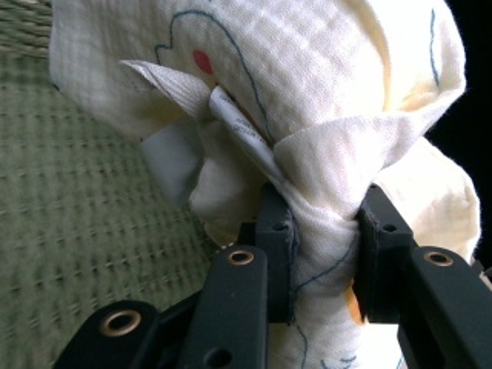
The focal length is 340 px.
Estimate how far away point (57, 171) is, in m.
0.245
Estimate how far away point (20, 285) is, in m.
0.199
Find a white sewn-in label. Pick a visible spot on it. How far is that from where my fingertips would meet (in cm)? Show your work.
Where the fingertips would meet: pixel (317, 206), depth ≈ 11.4 cm
White sewn-in label: pixel (225, 109), depth ≈ 8.9 cm
Ahead = object depth - fingertip depth = 8.9 - 11.4 = -2.5 cm
Right of the fingertips ≈ -2.7 cm
Down from the fingertips ≈ -2.7 cm
Total distance = √(ahead² + right² + down²) = √((-2.5)² + (-2.7)² + (-2.7)²) = 4.6 cm
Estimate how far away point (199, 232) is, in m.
0.289
